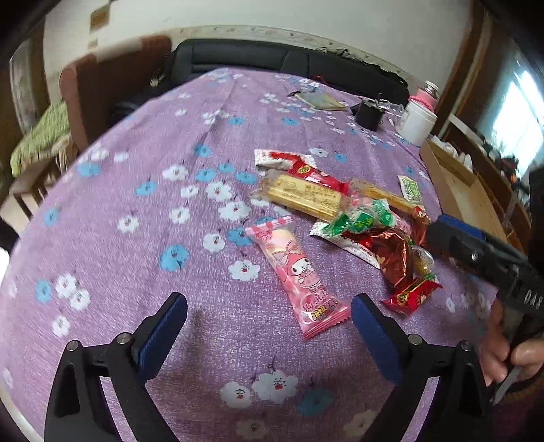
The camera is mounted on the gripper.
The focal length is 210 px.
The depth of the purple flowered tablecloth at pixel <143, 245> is 14.5 centimetres.
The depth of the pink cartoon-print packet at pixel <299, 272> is 14.8 centimetres.
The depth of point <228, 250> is 15.9 centimetres.
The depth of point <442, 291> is 16.7 centimetres.
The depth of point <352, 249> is 17.4 centimetres.
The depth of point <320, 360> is 11.9 centimetres.
